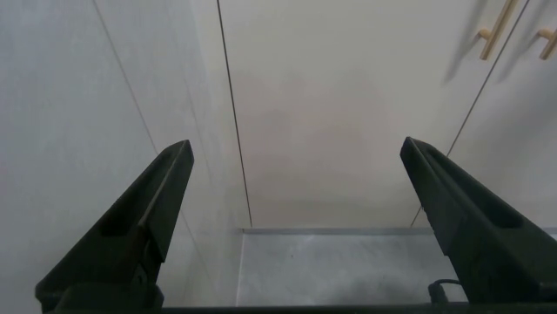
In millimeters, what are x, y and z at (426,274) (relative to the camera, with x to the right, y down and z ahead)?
(387, 295, 725)

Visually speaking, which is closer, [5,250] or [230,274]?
[5,250]

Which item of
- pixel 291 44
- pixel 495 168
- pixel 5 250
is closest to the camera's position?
pixel 5 250

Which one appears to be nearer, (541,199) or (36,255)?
(36,255)

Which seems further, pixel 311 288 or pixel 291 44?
pixel 311 288

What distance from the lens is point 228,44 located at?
38.0 cm

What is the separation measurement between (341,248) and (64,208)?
2.359 ft

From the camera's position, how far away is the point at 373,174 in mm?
581

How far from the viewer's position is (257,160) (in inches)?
21.40

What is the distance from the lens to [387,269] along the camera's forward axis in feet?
2.418

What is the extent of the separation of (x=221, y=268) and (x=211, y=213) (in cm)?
12.6

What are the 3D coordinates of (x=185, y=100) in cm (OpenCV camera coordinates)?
(-10.3, -6.7, 31.6)

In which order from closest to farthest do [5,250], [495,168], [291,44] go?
[5,250] → [291,44] → [495,168]

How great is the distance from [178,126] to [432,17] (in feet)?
1.146

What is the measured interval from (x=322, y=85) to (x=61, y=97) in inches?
13.82

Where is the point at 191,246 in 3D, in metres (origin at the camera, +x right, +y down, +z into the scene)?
(-0.108, 0.109, 0.356)

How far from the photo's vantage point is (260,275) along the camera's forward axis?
0.706 m

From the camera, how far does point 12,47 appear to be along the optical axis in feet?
0.392

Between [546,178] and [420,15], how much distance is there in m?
0.497

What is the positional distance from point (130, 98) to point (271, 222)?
0.541 m

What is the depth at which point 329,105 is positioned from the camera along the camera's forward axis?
0.461 meters

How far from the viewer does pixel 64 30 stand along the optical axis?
0.463 feet

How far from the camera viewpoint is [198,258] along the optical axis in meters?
0.381
